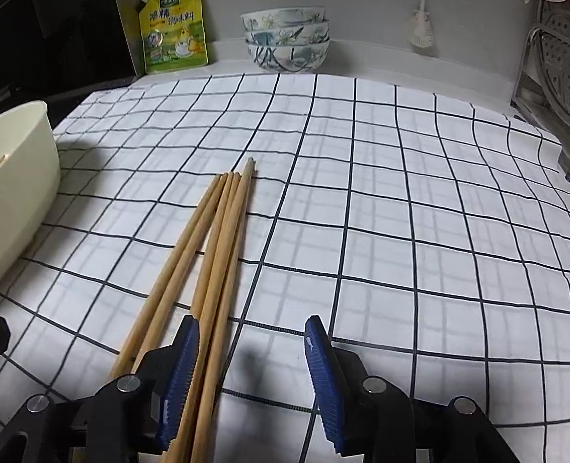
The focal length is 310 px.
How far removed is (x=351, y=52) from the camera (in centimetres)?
43.9

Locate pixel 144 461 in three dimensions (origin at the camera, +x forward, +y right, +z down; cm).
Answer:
(10.4, -6.3, 10.7)

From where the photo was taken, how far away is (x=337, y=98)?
33.2cm

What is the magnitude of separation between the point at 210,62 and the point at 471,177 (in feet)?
1.53

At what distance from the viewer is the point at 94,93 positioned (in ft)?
1.33

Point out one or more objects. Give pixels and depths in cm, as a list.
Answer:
- basin [13, 212]: 16.7 cm

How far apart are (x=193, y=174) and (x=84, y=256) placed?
11.2 cm

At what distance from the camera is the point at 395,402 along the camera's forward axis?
0.07 meters

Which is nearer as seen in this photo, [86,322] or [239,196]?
[86,322]

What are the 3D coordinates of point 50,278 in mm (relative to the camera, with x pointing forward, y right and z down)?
(176, -170, 32)

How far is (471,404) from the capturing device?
6.4 centimetres

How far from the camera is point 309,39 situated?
33.7cm

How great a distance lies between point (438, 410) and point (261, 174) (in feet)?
0.69

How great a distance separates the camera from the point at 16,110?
0.25 meters

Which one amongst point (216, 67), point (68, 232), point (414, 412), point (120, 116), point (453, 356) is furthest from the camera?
point (216, 67)

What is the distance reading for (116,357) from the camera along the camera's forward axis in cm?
13.7

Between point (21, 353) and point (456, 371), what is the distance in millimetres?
262

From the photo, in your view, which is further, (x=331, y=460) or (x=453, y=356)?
(x=453, y=356)
